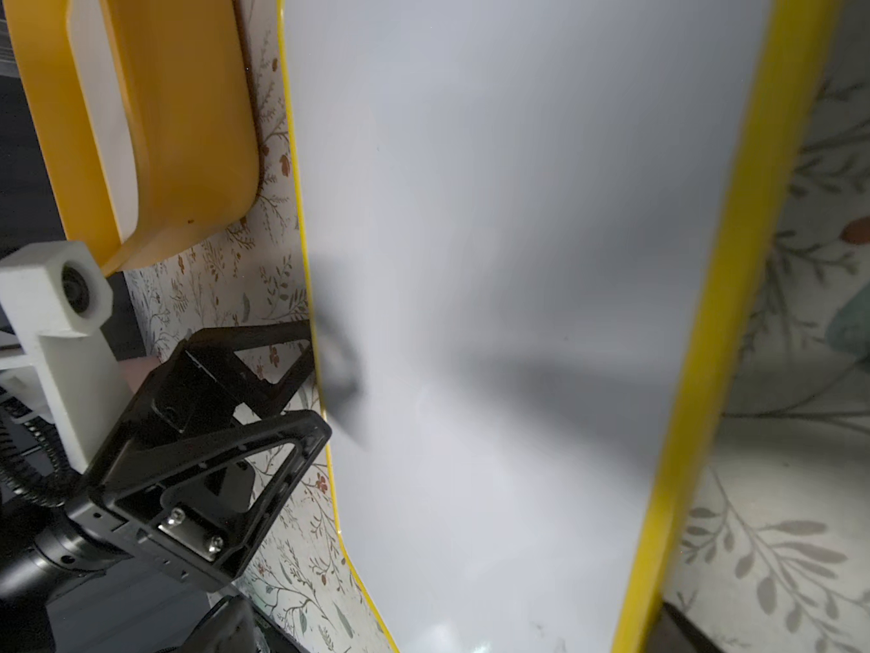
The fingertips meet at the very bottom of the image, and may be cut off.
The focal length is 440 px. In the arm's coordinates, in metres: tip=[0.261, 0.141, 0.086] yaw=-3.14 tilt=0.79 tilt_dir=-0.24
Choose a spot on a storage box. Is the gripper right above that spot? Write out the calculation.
Storage box: at (187, 134)
Going straight down, the gripper lands at: (618, 488)
Error right in the picture ≈ -0.220 m
Error up in the picture ≈ 0.124 m
Picture right, in the arm's axes = (cos(yaw), sin(yaw)) = (cos(-3.14), sin(-3.14)) = (-1.000, -0.002)
Picture up, in the arm's axes = (-sin(yaw), cos(yaw)) = (0.002, -1.000)
Move = error right × picture right + error up × picture up = -0.220 × (-1.000, -0.002) + 0.124 × (0.002, -1.000) = (0.220, -0.124) m
New position = tip + move = (0.261, 0.141) + (0.220, -0.124) = (0.481, 0.017) m
Distance to move = √(0.220² + (-0.124)²) = 0.253 m
Lined up (within 0.02 m)? 0.253 ≥ 0.02, so no
